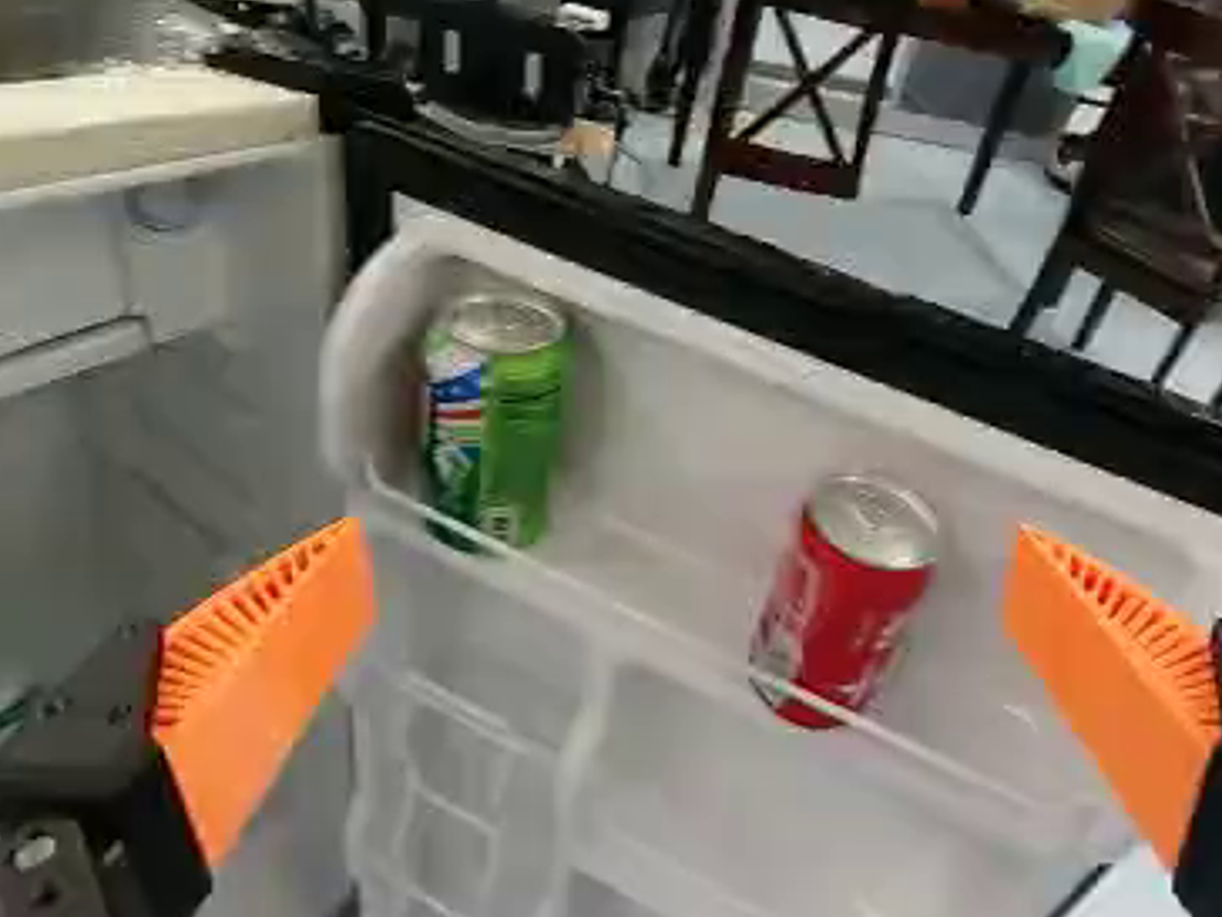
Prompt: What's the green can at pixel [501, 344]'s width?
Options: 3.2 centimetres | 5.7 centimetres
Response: 5.7 centimetres

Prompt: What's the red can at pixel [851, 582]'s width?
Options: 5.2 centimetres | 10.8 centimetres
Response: 5.2 centimetres

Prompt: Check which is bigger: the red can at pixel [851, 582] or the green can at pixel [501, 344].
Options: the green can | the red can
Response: the green can

